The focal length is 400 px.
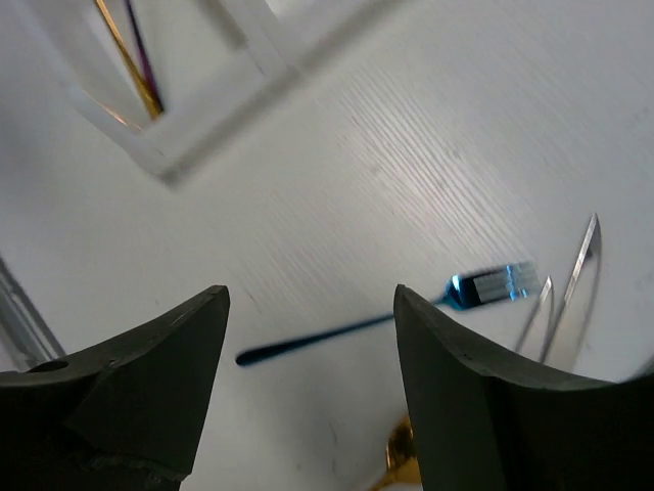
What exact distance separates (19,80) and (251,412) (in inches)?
13.45

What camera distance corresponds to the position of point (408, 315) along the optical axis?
124mm

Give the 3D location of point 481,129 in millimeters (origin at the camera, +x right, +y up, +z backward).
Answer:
(105, 83, -272)

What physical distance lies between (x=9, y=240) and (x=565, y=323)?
0.440 metres

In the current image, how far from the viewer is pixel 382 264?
11.11 inches

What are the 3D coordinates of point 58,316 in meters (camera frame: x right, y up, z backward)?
(-0.223, -0.054, -0.329)

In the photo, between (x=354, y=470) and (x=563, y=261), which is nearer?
(x=563, y=261)

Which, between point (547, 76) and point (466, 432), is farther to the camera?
point (547, 76)

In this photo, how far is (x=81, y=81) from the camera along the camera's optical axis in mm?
247

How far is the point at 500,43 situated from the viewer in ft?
0.888

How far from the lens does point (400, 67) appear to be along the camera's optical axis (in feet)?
0.927

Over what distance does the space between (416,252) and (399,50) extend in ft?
0.471

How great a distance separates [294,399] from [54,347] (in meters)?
0.209

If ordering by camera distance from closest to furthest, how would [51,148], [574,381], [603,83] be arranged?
1. [574,381]
2. [603,83]
3. [51,148]

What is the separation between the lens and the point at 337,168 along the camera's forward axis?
0.950ft

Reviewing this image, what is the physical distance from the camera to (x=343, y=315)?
286 mm

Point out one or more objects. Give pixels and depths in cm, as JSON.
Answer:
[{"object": "blue fork", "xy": [337, 331], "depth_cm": 28.7}]

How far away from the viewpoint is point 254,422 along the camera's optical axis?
0.973ft
